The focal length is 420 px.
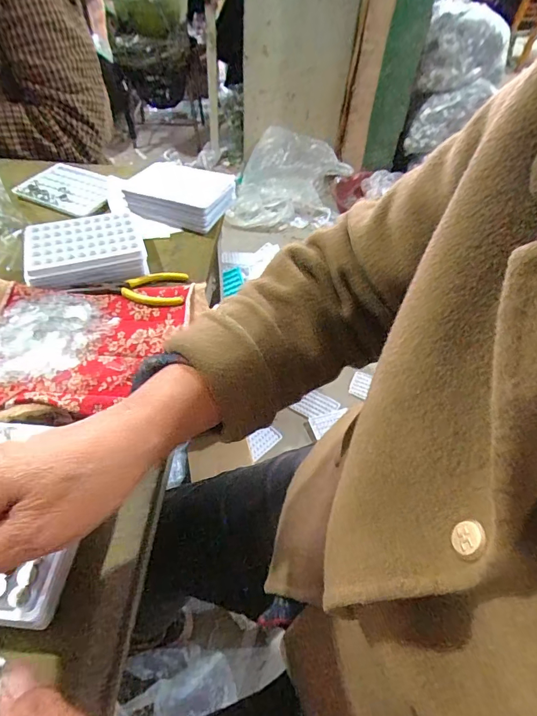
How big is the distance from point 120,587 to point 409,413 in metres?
0.24

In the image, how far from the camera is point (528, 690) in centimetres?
14.6

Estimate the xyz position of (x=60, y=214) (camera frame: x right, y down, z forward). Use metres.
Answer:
(-0.277, -0.192, 0.558)

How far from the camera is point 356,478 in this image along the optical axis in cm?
21.0

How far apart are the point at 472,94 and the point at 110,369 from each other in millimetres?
1769

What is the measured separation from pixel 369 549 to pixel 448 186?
19.2 centimetres

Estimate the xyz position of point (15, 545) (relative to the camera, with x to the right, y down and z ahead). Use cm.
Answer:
(-11.4, 8.5, 18.8)

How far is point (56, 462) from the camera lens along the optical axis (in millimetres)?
203

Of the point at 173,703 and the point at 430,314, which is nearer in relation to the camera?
the point at 430,314

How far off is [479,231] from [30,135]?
0.82m

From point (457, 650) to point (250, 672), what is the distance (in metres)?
0.79

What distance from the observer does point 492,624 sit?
16.3 cm

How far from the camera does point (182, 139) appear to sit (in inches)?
89.86

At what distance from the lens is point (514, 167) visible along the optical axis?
0.562 feet

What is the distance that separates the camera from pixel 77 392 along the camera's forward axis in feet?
1.20

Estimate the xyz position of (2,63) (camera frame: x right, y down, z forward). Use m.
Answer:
(-0.429, -0.476, 0.674)

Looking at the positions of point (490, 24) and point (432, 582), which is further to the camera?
point (490, 24)

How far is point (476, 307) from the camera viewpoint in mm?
185

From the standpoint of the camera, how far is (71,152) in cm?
78.8

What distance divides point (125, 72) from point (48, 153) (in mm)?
1590

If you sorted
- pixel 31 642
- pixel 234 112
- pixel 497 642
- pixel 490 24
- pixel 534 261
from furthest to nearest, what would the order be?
pixel 234 112 → pixel 490 24 → pixel 31 642 → pixel 497 642 → pixel 534 261

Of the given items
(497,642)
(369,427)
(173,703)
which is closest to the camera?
(497,642)
